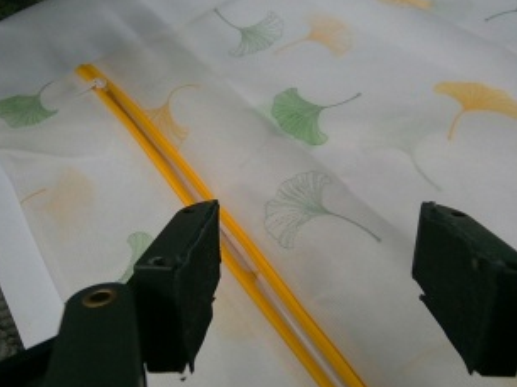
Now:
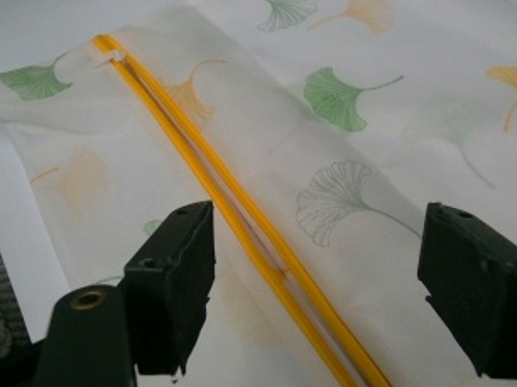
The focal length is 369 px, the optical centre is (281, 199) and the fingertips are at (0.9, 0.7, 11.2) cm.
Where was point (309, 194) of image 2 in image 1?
[276, 203]
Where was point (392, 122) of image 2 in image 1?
[350, 135]
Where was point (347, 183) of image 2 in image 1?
[309, 191]
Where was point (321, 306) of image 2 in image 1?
[290, 303]
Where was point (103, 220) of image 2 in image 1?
[90, 235]
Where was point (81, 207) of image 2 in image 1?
[69, 224]
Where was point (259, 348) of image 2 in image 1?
[234, 343]
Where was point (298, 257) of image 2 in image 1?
[267, 260]
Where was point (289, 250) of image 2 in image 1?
[259, 254]
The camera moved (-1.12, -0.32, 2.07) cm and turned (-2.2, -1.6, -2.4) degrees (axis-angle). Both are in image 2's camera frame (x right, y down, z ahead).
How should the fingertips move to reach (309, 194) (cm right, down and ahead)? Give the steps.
In image 1: (276, 203)
Lens distortion: small
Corrected for the turn = (276, 203) rotated by (2.2, 1.6, 2.4) degrees = (286, 189)
Parallax in x = 286 − 309 = -23 px
Pixels from centre = 286 − 281 = 5 px
Depth = (focal length × move right − pixels from centre × move ahead) ÷ parallax = (369 × (-1.12) − 5 × 2.07) ÷ (-23) = (-413.28 − 10.35) ÷ (-23) = -423.63 ÷ (-23) = 18.4 cm
Right of the camera = (x − centre x) × depth ÷ focal length = (309 − 281) × 18.4 ÷ 369 = 1.4 cm
Down from the camera = (y − centre y) × depth ÷ focal length = (194 − 199) × 18.4 ÷ 369 = -0.2 cm
Offset = (right, down, depth) − fingertips = (1.4, -0.2, 18.4) − (0.9, 0.7, 11.2) = (0.5, -0.9, 7.2) cm
If I closed now, would that point be between the fingertips? no
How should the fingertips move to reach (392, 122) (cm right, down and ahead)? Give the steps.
In image 1: (350, 135)
Lens distortion: small
Corrected for the turn = (350, 135) rotated by (2.2, 1.6, 2.4) degrees = (364, 123)
Parallax in x = 364 − 392 = -28 px
Pixels from centre = 364 − 281 = 83 px
Depth = (focal length × move right − pixels from centre × move ahead) ÷ parallax = (369 × (-1.12) − 83 × 2.07) ÷ (-28) = (-413.28 − 171.81) ÷ (-28) = -585.09 ÷ (-28) = 20.9 cm
Right of the camera = (x − centre x) × depth ÷ focal length = (392 − 281) × 20.9 ÷ 369 = 6.3 cm
Down from the camera = (y − centre y) × depth ÷ focal length = (122 − 199) × 20.9 ÷ 369 = -4.4 cm
Offset = (right, down, depth) − fingertips = (6.3, -4.4, 20.9) − (0.9, 0.7, 11.2) = (5.4, -5.1, 9.7) cm
If I closed now, would that point be between the fingertips? no
